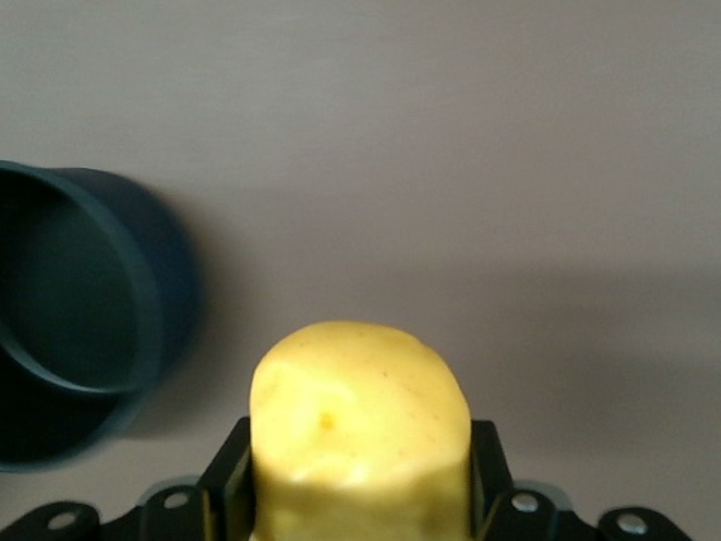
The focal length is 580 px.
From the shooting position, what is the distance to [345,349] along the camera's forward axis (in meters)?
0.144

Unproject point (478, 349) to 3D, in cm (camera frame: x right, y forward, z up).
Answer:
(7.7, 37.5, -5.1)

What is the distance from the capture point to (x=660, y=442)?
0.369 metres

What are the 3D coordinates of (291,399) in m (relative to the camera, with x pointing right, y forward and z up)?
(-0.016, 0.138, -0.030)

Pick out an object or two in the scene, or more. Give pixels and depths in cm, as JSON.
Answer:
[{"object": "potato", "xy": [361, 453], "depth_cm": 13.1}]

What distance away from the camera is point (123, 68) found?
0.376 meters

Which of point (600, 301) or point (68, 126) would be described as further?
point (68, 126)

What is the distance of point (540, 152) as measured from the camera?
347 millimetres

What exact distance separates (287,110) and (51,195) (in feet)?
0.551

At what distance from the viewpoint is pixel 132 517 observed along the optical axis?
11.9 centimetres

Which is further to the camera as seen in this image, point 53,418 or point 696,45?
point 53,418

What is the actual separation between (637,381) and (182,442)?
1.014 feet

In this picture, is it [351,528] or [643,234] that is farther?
[643,234]

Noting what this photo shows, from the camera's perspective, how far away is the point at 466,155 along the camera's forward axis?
0.354 metres

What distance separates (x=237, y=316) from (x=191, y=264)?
0.046 m

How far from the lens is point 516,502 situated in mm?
115

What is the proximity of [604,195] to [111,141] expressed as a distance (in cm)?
31.7

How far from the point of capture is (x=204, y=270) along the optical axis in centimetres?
39.2
